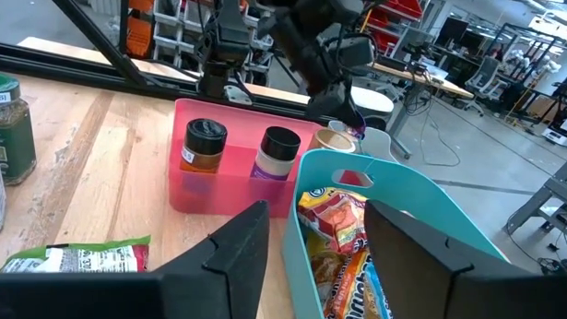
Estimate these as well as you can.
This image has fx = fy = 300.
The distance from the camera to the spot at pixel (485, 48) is 482 cm.
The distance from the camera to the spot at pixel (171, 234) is 33 cm.
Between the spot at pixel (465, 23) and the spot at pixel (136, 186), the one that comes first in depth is the spot at pixel (136, 186).
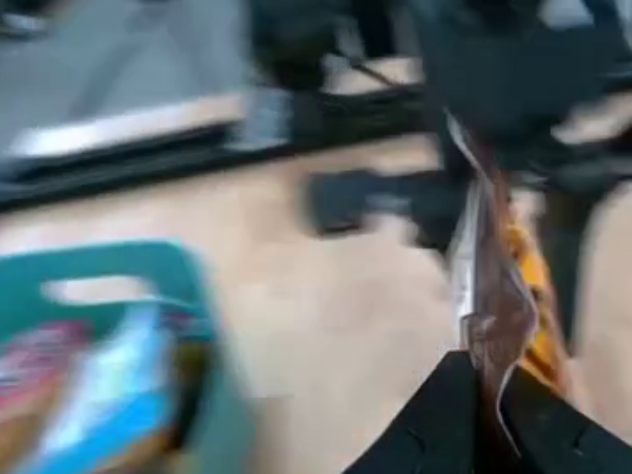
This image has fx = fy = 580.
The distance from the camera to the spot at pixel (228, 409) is 32 cm.
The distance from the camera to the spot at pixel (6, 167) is 69 cm.
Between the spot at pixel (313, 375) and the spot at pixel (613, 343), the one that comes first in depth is the spot at pixel (613, 343).
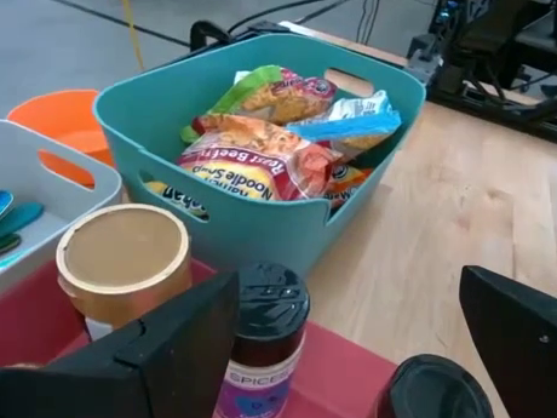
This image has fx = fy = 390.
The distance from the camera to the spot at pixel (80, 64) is 240 cm.
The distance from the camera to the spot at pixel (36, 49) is 250 cm.
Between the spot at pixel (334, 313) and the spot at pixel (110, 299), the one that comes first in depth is the spot at pixel (110, 299).
